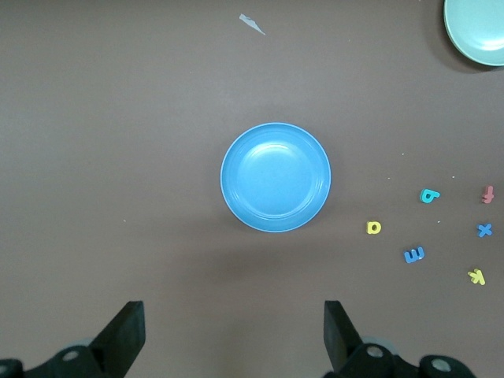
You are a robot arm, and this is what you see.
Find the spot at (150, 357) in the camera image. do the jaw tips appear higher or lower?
In the camera image, the jaw tips appear higher than the spot at (150, 357).
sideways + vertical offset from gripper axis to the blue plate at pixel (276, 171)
I'd say 49mm right and 66mm up.
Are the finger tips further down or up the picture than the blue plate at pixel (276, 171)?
The finger tips are further down in the picture.
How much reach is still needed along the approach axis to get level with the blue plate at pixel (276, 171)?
404mm along the approach axis.
